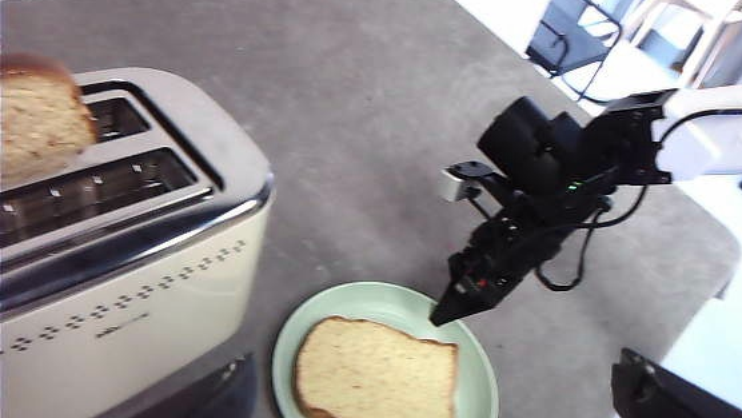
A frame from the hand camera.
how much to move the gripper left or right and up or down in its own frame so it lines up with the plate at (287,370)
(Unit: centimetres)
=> The in-plane displacement from the gripper axis to the plate at (287,370) amounts to 12.6 centimeters to the left and 20.3 centimeters down.
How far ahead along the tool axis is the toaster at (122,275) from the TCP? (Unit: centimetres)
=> Around 19.5 centimeters to go.
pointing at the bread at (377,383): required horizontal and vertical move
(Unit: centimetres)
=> Move 5.1 centimeters to the left and 21.8 centimeters down to align with the bread at (377,383).
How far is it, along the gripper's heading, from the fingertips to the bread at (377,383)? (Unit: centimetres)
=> 33.0 centimeters ahead.
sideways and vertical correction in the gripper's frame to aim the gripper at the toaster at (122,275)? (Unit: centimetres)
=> In gripper coordinates, pointing the fingers straight at the toaster at (122,275) calls for a shift of 17.4 centimeters to the left and 6.0 centimeters down.
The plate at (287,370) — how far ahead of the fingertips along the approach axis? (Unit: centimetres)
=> Looks like 32.8 centimeters.
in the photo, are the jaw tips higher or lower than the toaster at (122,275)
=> In the photo, the jaw tips appear lower than the toaster at (122,275).
